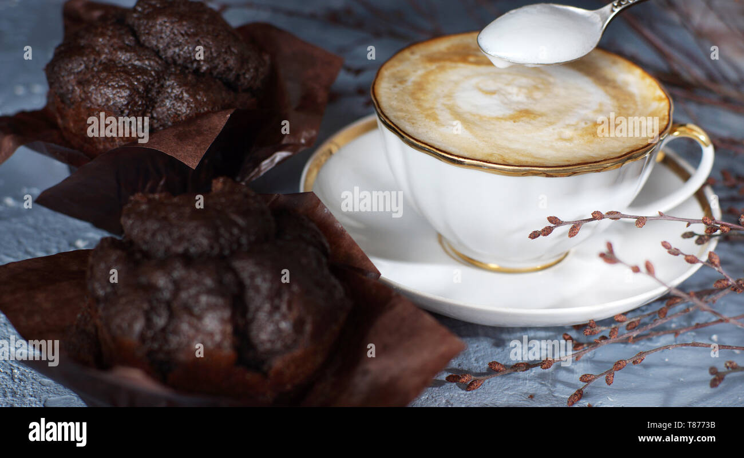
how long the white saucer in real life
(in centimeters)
14.0
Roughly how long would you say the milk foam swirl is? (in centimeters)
9.7
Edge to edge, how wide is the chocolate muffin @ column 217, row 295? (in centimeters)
7.1
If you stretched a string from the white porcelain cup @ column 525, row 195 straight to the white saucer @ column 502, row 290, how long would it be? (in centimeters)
4.2
